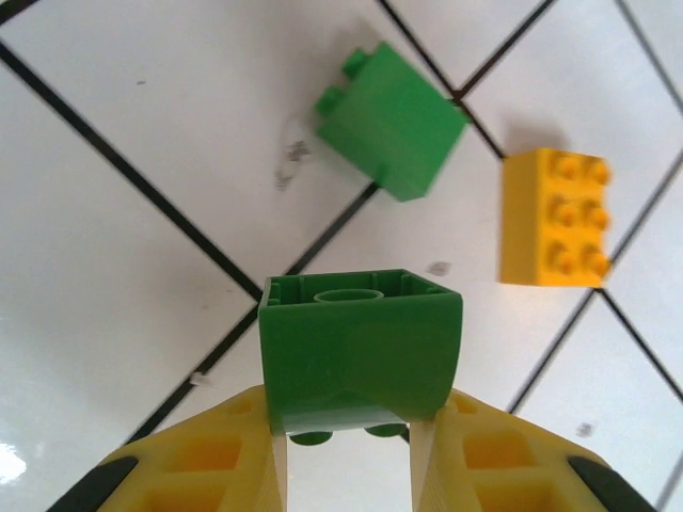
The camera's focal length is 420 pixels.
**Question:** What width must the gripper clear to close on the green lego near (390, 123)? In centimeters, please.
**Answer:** 3.7 centimetres

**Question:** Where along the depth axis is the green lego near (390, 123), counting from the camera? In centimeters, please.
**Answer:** 12.6 centimetres

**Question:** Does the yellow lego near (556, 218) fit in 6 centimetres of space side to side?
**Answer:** Yes

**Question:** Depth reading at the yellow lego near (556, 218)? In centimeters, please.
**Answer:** 14.2 centimetres

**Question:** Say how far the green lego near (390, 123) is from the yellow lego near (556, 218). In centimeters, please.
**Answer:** 6.6 centimetres

